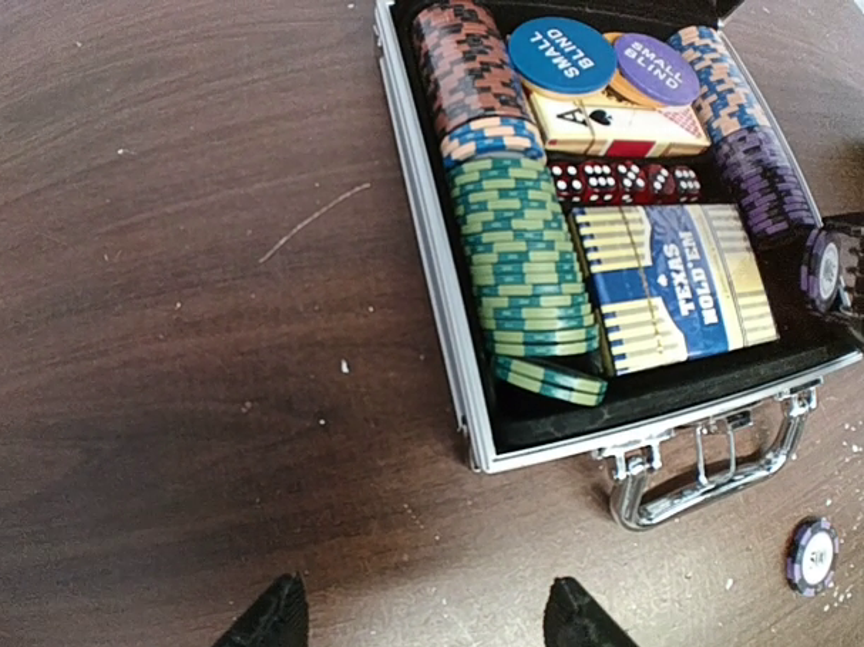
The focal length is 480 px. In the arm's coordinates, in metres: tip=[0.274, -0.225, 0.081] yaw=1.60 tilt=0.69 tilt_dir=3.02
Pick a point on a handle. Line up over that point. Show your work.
Handle: pixel (638, 515)
Spot straight below the gripper: (401, 552)
Offset right in the image ~ 0.089 m
Offset up in the image ~ 0.010 m
Image right, in the arm's axes = (cos(yaw), sin(yaw)) = (cos(1.60), sin(1.60)) = (-0.029, 1.000)
Image up, in the arm's axes = (-sin(yaw), cos(yaw)) = (-1.000, -0.029)
Move = offset right * image right + offset up * image up = 0.089 * (-0.029, 1.000) + 0.010 * (-1.000, -0.029) = (-0.013, 0.089) m
New position = tip + move = (0.274, -0.225) + (-0.013, 0.089) = (0.261, -0.136) m
Distance to move = sqrt((-0.013)**2 + 0.089**2) = 0.090 m
Lined up to begin with (within 0.02 m)? 0.090 >= 0.02, so no
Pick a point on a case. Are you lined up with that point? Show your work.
Case: pixel (514, 430)
Spot straight below the gripper: (401, 552)
Offset right in the image ~ 0.031 m
Offset up in the image ~ 0.041 m
Image right, in the arm's axes = (cos(yaw), sin(yaw)) = (cos(1.60), sin(1.60)) = (-0.029, 1.000)
Image up, in the arm's axes = (-sin(yaw), cos(yaw)) = (-1.000, -0.029)
Move = offset right * image right + offset up * image up = 0.031 * (-0.029, 1.000) + 0.041 * (-1.000, -0.029) = (-0.042, 0.030) m
New position = tip + move = (0.274, -0.225) + (-0.042, 0.030) = (0.232, -0.195) m
Distance to move = sqrt((-0.042)**2 + 0.030**2) = 0.052 m
Lined up (within 0.02 m)? 0.052 >= 0.02, so no
